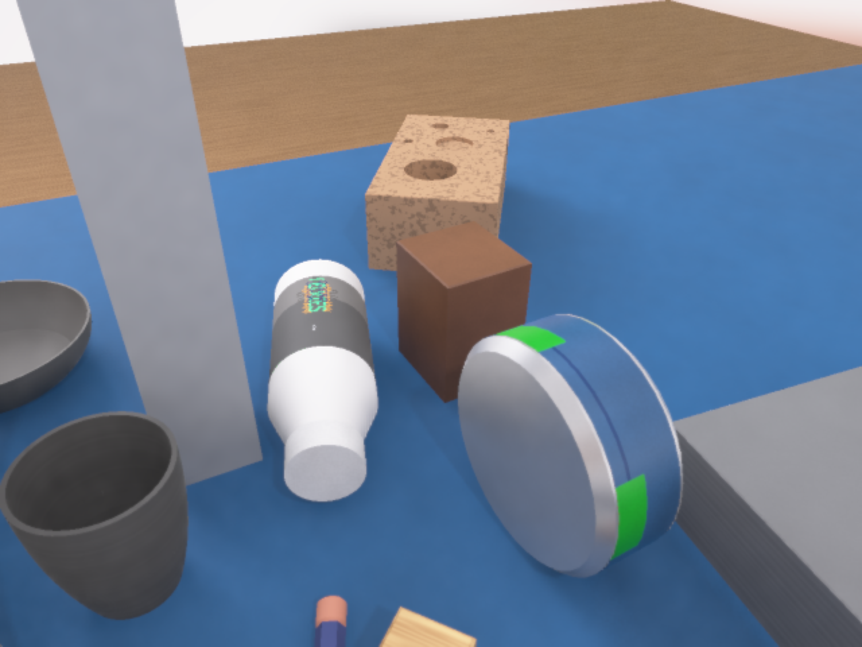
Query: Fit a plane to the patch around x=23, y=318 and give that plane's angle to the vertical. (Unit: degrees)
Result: 43°.
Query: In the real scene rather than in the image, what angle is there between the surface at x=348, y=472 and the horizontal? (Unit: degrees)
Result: 90°.
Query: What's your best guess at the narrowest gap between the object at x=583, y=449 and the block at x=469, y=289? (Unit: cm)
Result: 3.3 centimeters.
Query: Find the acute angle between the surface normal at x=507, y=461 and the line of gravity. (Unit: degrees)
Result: 90°.
